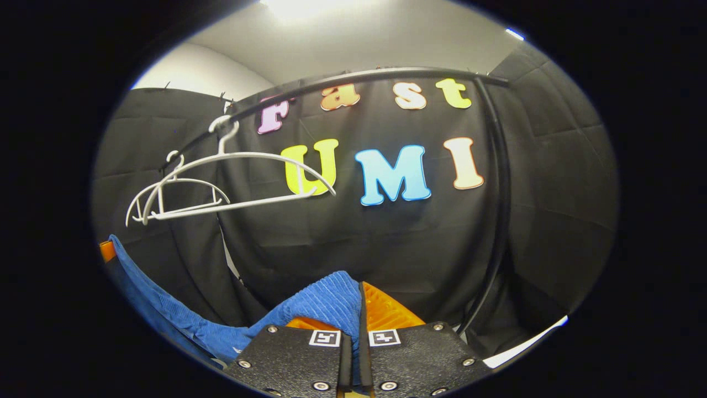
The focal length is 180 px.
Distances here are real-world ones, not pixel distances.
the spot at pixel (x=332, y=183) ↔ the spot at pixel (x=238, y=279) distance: 35 inches
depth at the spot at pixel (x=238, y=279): 32 inches
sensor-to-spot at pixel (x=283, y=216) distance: 32 inches
